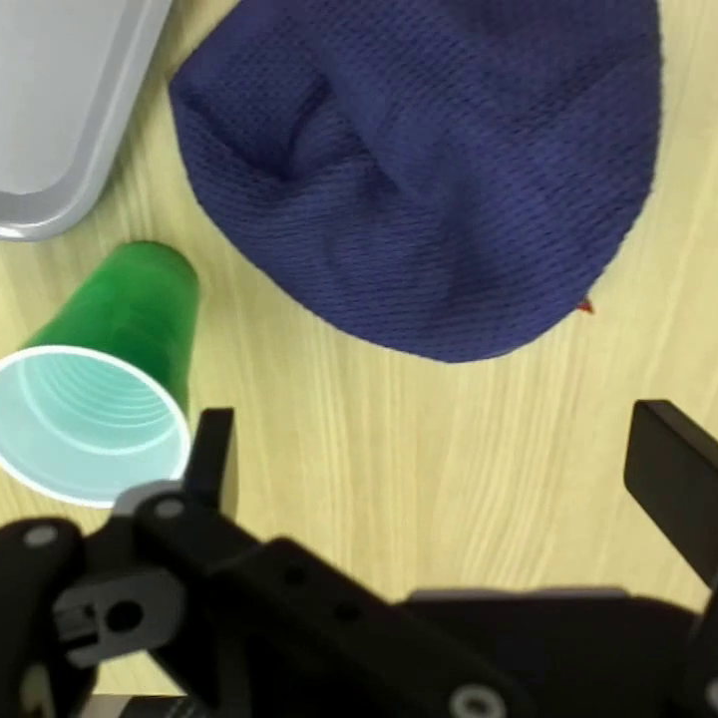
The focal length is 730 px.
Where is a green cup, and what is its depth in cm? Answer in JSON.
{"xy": [83, 432], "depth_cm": 35.9}
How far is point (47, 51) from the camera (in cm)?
33.0
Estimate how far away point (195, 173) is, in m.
0.33
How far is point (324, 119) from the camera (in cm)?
32.0
